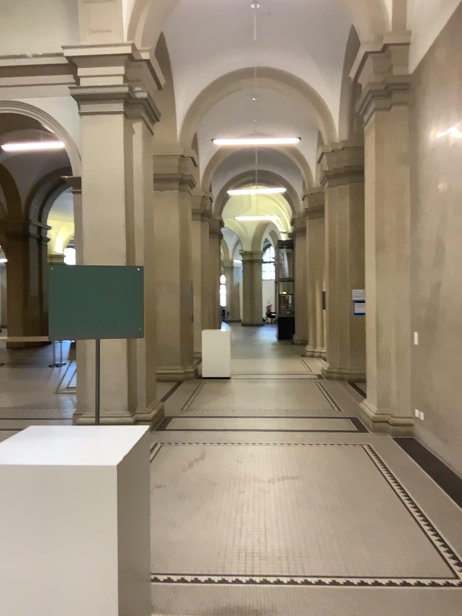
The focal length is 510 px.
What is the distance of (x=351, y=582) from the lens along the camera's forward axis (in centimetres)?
287

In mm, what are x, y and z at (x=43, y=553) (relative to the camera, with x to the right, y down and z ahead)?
(-717, 968, 1968)

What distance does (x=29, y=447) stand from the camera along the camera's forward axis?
6.95 ft

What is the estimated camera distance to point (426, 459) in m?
4.92

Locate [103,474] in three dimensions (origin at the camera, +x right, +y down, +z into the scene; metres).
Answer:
(-0.49, 0.67, 1.97)

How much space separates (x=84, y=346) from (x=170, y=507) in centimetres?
179

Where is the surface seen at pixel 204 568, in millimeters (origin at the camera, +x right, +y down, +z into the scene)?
(-152, 1592, 3061)

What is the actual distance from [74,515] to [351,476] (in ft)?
10.4

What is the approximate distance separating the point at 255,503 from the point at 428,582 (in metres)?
1.47

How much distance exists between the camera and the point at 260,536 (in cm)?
345

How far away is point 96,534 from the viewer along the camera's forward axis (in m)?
1.96

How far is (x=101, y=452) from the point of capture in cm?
208

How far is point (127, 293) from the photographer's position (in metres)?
2.84

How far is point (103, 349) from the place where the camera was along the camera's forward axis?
9.25ft

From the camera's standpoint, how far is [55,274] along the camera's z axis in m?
2.75

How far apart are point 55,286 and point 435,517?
10.1 ft
